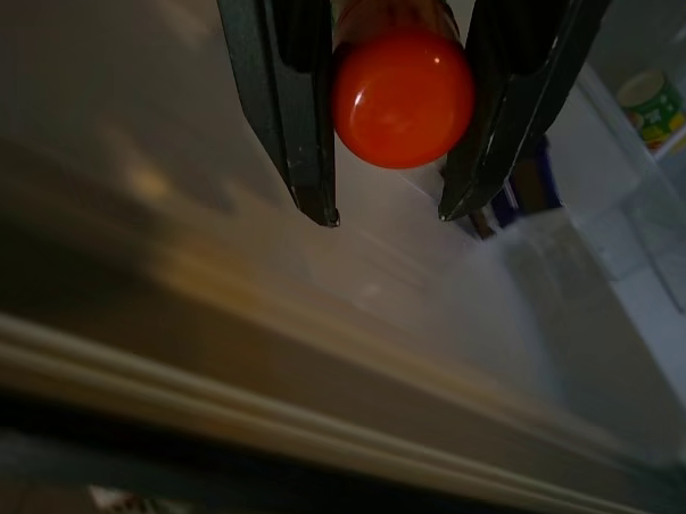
Could you estimate how far pixel (320, 204) is from the camera? (in cm) Roughly is fine. 9 cm.
For this image, is the round red cap at pixel (403, 98) less than 10 cm away from the camera? Answer yes or no. Yes.
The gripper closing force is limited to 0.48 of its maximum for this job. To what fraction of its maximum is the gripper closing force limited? The gripper closing force is limited to 0.48 of its maximum.
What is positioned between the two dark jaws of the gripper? An object with a glossy, rounded orange-red end is between the two jaws.
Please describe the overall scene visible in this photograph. The view looks past two dark gripper jaws into a dim, pale-walled space that resembles the inside of a refrigerator. A dark blue or purple item lies beyond the jaws, and a green container sits at the upper right. Pale, blurred strips run diagonally across the lower part of the view.
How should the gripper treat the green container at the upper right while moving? Keep clear to avoid knocking it over.
How far does pixel (247, 83) lie from the point of view of this shot? (in cm) Roughly is fine. 7 cm.
